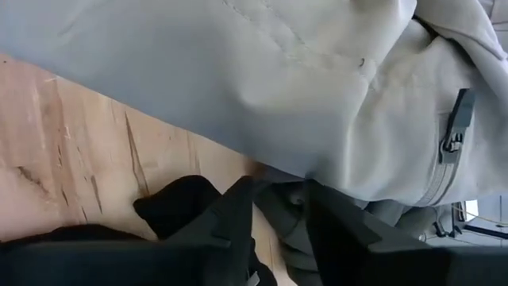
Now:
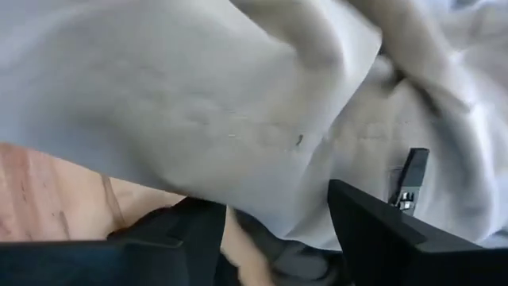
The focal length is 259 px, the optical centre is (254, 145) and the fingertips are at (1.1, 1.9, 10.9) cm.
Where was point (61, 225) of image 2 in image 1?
[92, 188]
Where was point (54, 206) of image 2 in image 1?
[86, 171]
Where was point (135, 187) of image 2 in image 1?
[161, 158]
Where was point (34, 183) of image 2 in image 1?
[69, 147]
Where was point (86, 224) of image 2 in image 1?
[114, 190]
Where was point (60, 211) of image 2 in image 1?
[92, 176]
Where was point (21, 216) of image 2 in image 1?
[58, 178]
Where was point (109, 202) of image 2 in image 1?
[136, 173]
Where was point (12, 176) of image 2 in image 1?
[50, 138]
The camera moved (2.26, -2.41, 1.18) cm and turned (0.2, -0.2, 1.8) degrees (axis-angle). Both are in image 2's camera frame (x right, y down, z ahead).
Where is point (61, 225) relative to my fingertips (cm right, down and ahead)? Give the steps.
Same point in image 1: (92, 188)
Lens distortion: small
With the camera's turn undone = (92, 188) rotated by (-0.2, 0.2, -1.8) degrees = (95, 194)
Shift in x = 95 - 61 = 34 px
Pixels from centre = 95 - 254 = -159 px
Depth = (focal length * move right - pixels from centre * move ahead) / shift = (259 * 2.26 - (-159) * 1.18) / 34 = (585.34 - (-187.62)) / 34 = 772.96 / 34 = 22.7 cm
Right of the camera: about -17.2 cm
Down from the camera: about 7.1 cm
Offset = (right, down, depth) - fingertips = (-17.2, 7.1, 22.7) - (1.1, 1.9, 10.9) = (-18.3, 5.2, 11.8) cm
Between the fingers? no
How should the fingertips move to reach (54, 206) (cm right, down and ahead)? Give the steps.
Same point in image 1: (86, 171)
Lens distortion: small
With the camera's turn undone = (86, 171) rotated by (-0.2, 0.2, -1.8) degrees = (88, 177)
Shift in x = 88 - 54 = 34 px
Pixels from centre = 88 - 254 = -166 px
Depth = (focal length * move right - pixels from centre * move ahead) / shift = (259 * 2.26 - (-166) * 1.18) / 34 = (585.34 - (-195.88)) / 34 = 781.22 / 34 = 23.0 cm
Right of the camera: about -18.1 cm
Down from the camera: about 5.6 cm
Offset = (right, down, depth) - fingertips = (-18.1, 5.6, 23.0) - (1.1, 1.9, 10.9) = (-19.2, 3.7, 12.1) cm
Between the fingers? no
